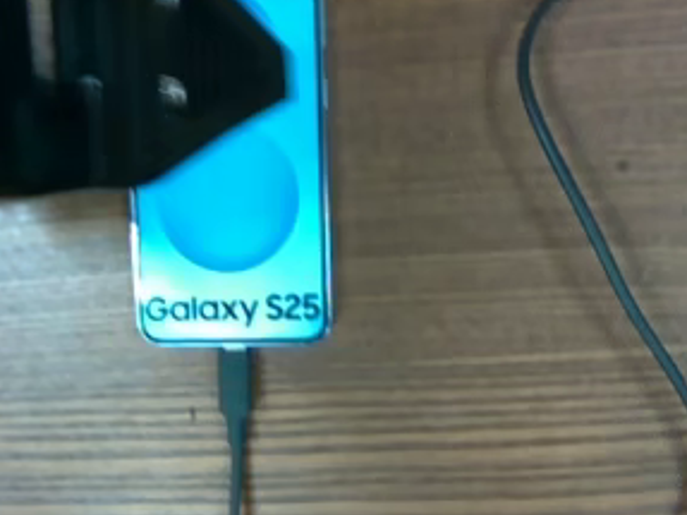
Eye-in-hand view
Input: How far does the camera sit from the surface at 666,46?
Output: Approx. 26.0 cm
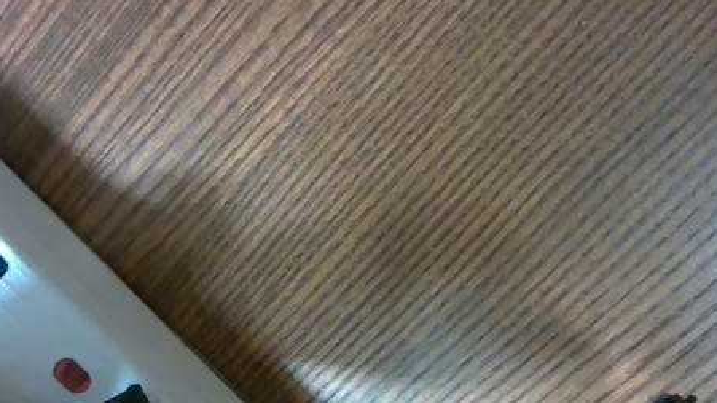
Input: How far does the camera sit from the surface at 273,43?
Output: Approx. 11.0 cm
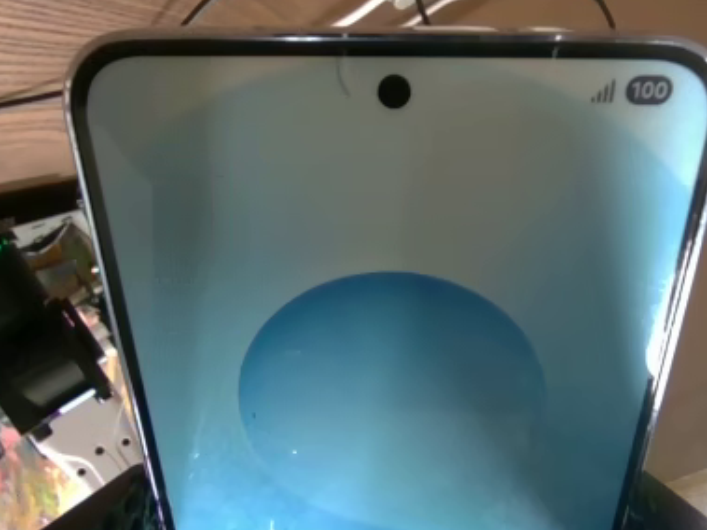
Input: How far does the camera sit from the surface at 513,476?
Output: Approx. 8.5 cm
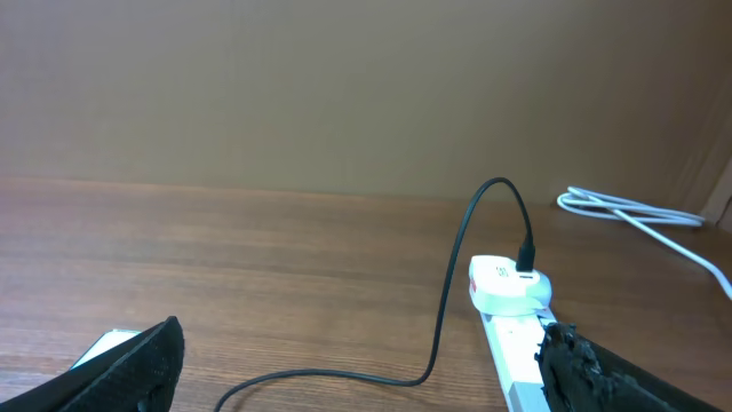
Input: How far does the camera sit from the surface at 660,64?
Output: Approx. 54.7 cm
